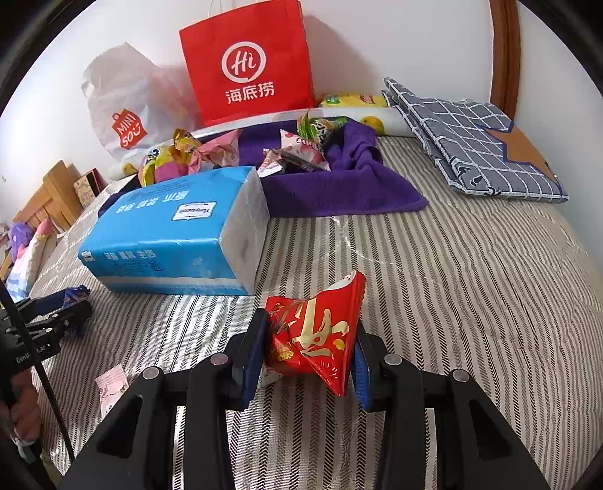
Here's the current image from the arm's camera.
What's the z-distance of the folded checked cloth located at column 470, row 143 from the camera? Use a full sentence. The z-distance from the camera to the folded checked cloth located at column 470, row 143 is 23.9 cm.
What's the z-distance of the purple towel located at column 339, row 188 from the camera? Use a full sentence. The z-distance from the camera to the purple towel located at column 339, row 188 is 17.9 cm.
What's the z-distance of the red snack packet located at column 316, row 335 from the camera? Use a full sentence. The z-distance from the camera to the red snack packet located at column 316, row 335 is 9.1 cm.
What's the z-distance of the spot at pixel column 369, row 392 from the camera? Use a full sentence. The z-distance from the camera to the spot at pixel column 369, row 392 is 6.6 cm.
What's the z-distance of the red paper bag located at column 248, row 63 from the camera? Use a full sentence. The z-distance from the camera to the red paper bag located at column 248, row 63 is 28.9 cm.
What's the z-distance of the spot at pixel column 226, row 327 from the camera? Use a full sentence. The z-distance from the camera to the spot at pixel column 226, row 327 is 13.1 cm.
